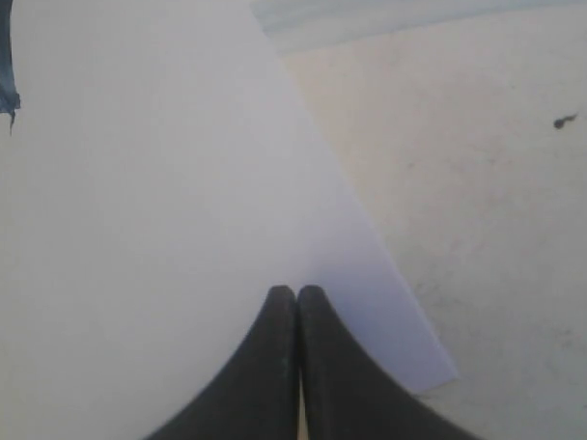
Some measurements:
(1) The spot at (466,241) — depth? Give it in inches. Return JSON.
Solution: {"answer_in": 4.1}
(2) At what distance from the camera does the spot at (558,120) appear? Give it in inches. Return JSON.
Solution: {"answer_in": 3.7}
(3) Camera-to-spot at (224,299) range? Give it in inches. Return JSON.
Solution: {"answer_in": 5.6}
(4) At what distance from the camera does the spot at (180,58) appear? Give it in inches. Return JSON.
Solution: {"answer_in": 5.7}
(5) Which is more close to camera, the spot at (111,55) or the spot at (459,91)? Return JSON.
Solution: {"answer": "spot at (459,91)"}
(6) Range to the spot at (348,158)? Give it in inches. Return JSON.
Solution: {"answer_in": 4.7}
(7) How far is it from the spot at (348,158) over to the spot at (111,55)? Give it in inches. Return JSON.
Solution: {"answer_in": 3.8}
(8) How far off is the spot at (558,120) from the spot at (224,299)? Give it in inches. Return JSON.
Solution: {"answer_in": 3.8}
